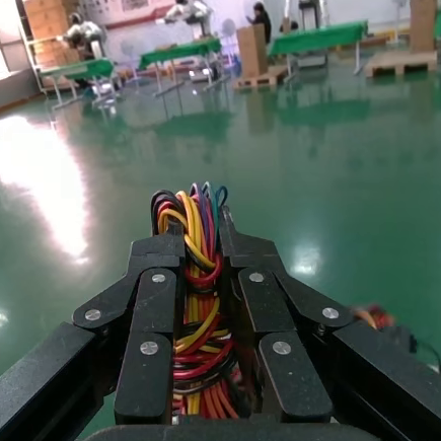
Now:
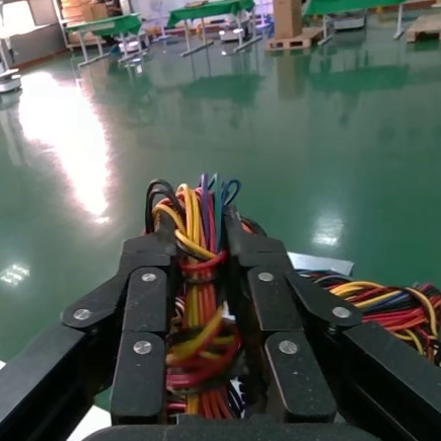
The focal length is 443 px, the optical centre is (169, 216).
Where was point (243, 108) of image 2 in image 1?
[216, 145]
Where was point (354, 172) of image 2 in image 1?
[325, 202]
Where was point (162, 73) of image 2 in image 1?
[136, 113]
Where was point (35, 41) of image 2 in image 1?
[9, 86]
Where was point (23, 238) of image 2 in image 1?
[2, 283]
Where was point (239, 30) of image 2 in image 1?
[208, 71]
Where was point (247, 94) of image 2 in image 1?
[219, 131]
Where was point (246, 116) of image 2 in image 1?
[219, 151]
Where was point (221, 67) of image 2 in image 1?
[192, 106]
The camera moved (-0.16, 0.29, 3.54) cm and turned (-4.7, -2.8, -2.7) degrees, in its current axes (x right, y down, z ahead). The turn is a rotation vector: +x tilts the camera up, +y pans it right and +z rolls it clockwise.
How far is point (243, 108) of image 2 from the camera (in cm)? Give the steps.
Same point in image 1: (216, 145)
Lens distortion: small
With the camera's turn undone = (216, 145) rotated by (4.7, 2.8, 2.7) degrees = (243, 109)
Shift in y = 109 - 108 = 1 px, too small to triangulate
Depth by eye ≈ 439.7 cm
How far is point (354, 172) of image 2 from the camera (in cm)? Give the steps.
Same point in image 1: (325, 202)
Lens distortion: small
With the camera's turn undone = (325, 202) rotated by (4.7, 2.8, 2.7) degrees = (352, 173)
Shift in x = 352 - 354 = -2 px, too small to triangulate
Depth by eye ≈ 286.0 cm
